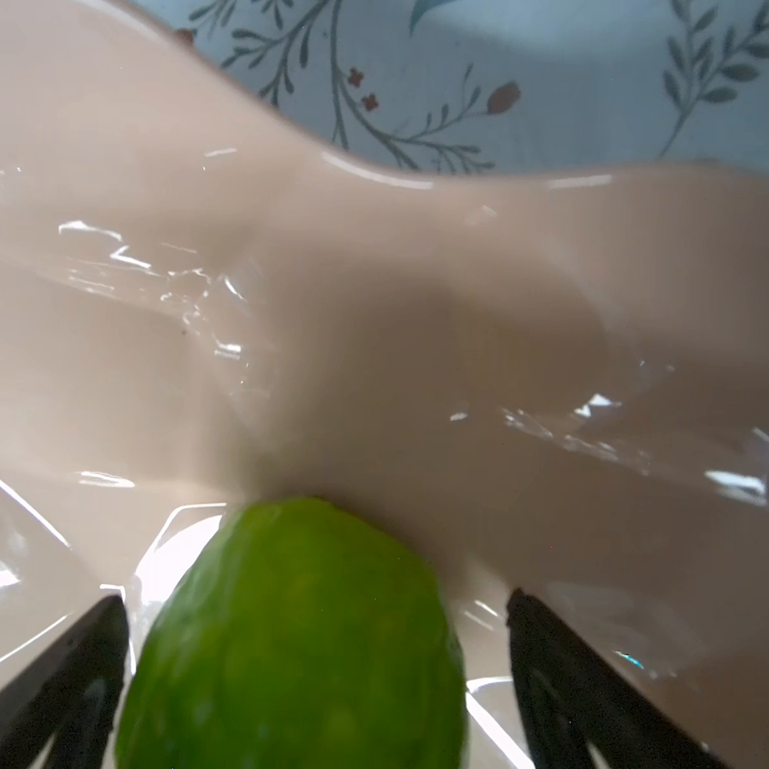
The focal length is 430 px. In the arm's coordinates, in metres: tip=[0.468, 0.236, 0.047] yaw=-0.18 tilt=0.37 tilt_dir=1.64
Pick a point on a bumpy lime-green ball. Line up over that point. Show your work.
Bumpy lime-green ball: at (299, 661)
Spot straight below the gripper: (317, 621)
Offset right in the image ≈ -0.001 m
Offset up in the image ≈ 0.009 m (as if seen from straight overhead; perspective puts the point's pixel below the landing spot)
Image right, in the arm's axes = (cos(yaw), sin(yaw)) = (cos(-0.18), sin(-0.18)) = (0.984, -0.179)
Image up, in the arm's axes = (-sin(yaw), cos(yaw)) = (0.179, 0.984)
Move = offset right × image right + offset up × image up = -0.001 × (0.984, -0.179) + 0.009 × (0.179, 0.984) = (0.001, 0.009) m
New position = tip + move = (0.468, 0.236) + (0.001, 0.009) = (0.469, 0.245) m
Length of the move = √(0.001² + 0.009²) = 0.009 m
Already lined up (within 0.02 m)? 0.009 < 0.02, so yes
